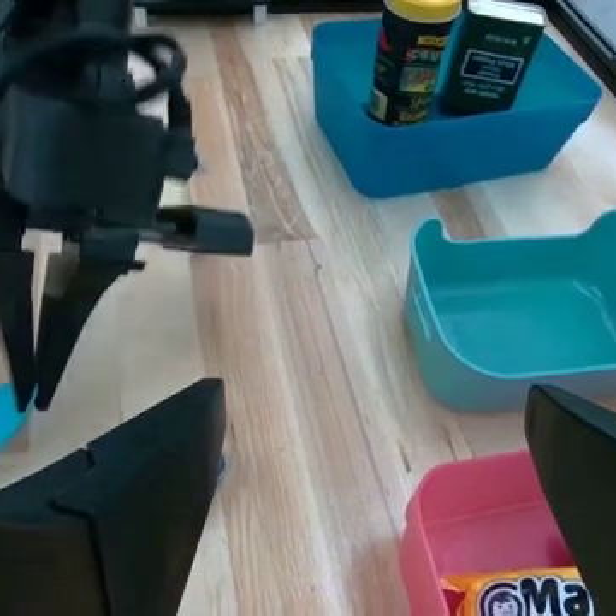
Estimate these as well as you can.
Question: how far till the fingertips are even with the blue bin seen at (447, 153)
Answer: 29.4 cm

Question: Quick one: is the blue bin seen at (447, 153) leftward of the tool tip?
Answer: No

